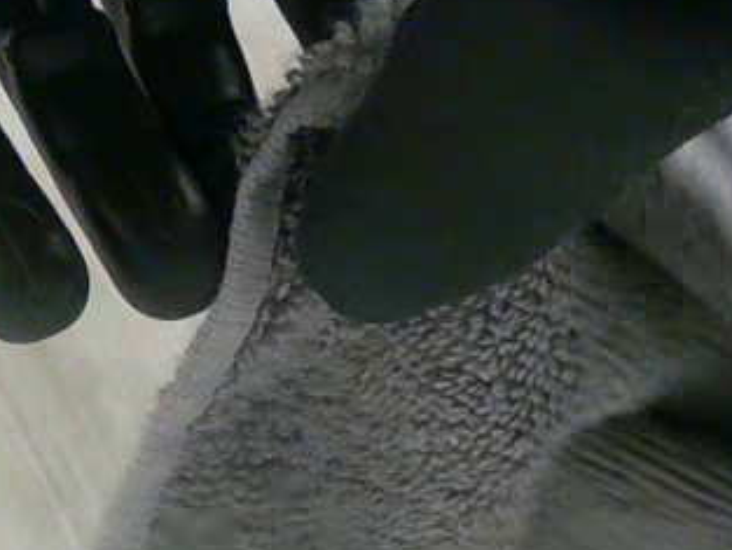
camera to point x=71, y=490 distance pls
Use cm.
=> 57.1 centimetres.
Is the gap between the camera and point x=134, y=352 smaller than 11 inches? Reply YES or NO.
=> NO.
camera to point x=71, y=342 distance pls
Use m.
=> 0.601 metres.
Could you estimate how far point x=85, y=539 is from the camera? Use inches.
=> 22.3 inches.
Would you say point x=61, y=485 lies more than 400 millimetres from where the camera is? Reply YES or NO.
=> YES.
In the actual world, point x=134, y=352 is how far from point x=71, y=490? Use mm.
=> 103 millimetres.
